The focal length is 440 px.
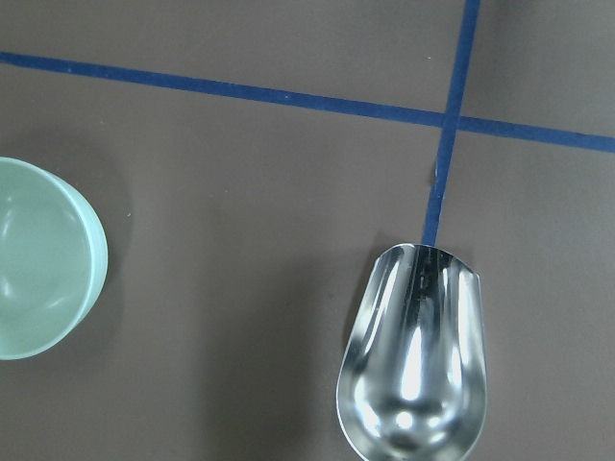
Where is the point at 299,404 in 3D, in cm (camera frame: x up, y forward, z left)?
(-13.2, 33.3, 0.7)

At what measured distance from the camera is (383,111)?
12.44 inches

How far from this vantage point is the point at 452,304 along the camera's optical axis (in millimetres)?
301

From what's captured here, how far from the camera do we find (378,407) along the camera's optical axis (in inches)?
11.66

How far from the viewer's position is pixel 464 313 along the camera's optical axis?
0.988 ft

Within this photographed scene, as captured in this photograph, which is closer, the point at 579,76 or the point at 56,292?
the point at 579,76

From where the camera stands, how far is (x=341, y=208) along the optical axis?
1.058 feet

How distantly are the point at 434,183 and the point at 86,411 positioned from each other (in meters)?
0.320

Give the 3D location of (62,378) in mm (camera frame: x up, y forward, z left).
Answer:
(-119, 351, 195)

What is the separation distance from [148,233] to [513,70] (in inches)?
11.36

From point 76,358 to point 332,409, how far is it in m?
0.204

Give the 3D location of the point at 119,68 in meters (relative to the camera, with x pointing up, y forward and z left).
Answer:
(0.121, 0.334, 0.142)

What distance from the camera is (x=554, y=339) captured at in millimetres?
313

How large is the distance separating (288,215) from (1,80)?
0.250 meters

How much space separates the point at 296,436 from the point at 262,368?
0.057m

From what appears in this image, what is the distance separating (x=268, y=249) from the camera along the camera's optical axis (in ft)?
1.082

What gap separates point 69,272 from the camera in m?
0.339

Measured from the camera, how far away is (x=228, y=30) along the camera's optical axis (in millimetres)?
325

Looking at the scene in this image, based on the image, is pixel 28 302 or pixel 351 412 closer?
pixel 351 412

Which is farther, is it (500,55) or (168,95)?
(168,95)

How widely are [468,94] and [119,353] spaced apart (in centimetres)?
32.3
